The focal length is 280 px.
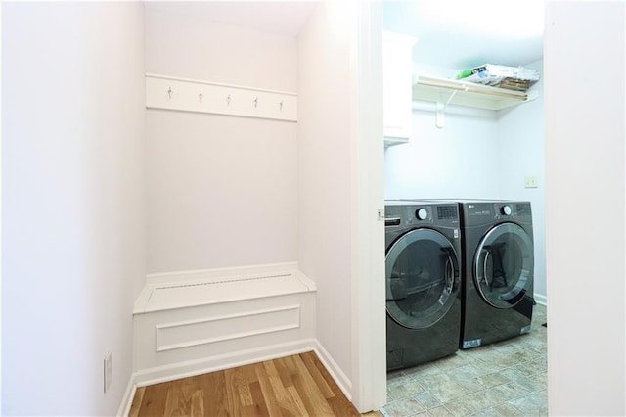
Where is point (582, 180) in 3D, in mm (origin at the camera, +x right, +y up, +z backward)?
(466, 48, -481)

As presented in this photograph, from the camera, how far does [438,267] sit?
66.0 inches

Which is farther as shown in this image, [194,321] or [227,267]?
[227,267]

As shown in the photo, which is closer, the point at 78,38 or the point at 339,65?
the point at 78,38

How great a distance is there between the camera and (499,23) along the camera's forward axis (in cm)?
204

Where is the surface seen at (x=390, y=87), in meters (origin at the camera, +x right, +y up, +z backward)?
(0.53, 0.82, -1.89)

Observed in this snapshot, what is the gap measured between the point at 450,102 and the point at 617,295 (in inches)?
105

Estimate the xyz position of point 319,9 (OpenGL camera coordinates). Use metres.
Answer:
(0.04, 1.25, -1.75)

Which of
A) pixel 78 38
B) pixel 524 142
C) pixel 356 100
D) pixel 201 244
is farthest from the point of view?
pixel 524 142

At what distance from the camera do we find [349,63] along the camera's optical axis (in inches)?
52.9

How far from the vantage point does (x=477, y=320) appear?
1812 mm

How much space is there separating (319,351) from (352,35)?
1771mm

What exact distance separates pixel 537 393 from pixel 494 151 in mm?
2289

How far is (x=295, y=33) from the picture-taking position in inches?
85.6

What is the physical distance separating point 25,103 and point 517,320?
2.67m

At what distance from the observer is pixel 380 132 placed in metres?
1.31

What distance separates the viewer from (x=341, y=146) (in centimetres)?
146

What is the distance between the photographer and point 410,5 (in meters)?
1.84

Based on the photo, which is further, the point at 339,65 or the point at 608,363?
the point at 339,65

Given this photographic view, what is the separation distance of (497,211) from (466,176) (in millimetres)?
1089

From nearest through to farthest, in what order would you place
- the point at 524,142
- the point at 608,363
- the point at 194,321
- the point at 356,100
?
the point at 608,363
the point at 356,100
the point at 194,321
the point at 524,142

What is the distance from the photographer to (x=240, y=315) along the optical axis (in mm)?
1686

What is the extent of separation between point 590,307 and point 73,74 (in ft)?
4.40
